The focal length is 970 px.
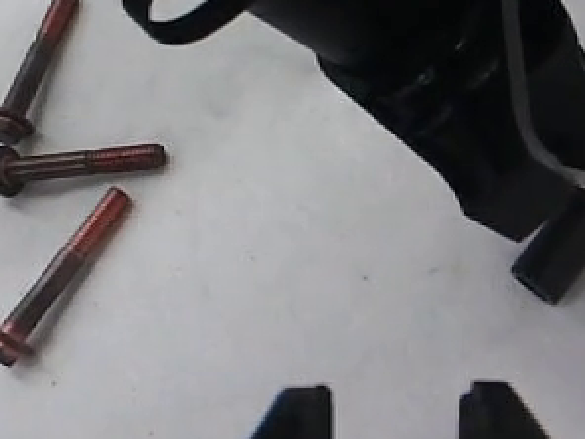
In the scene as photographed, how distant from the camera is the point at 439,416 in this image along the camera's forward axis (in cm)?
29.6

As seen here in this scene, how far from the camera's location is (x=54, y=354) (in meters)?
0.363

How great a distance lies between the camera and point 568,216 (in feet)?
0.947

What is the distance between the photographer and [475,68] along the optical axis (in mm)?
216

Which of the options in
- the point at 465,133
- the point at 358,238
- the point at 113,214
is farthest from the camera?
the point at 113,214

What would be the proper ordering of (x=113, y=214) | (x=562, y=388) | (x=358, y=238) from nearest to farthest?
(x=562, y=388) → (x=358, y=238) → (x=113, y=214)

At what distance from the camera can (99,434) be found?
0.343 metres

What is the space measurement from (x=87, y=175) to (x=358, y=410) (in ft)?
0.486

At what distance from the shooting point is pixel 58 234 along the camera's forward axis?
38.4 cm

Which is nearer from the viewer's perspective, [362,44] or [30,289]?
[362,44]

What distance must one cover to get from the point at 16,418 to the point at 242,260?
0.322ft

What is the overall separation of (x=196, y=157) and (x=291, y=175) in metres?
0.042

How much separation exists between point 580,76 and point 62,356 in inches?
8.35

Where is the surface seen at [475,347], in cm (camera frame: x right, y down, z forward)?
(5.7, 4.0, 29.9)

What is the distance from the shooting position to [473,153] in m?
0.218

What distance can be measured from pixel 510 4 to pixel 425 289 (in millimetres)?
121

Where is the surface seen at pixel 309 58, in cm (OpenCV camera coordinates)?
(0.6, -6.1, 36.7)

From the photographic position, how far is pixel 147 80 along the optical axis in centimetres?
39.6

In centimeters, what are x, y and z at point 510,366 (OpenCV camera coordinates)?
(6.7, 4.5, 29.3)

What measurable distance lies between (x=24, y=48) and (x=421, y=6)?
257 millimetres

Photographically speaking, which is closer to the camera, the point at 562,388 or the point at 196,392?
the point at 562,388

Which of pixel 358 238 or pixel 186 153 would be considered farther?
pixel 186 153

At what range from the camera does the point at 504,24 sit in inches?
8.42
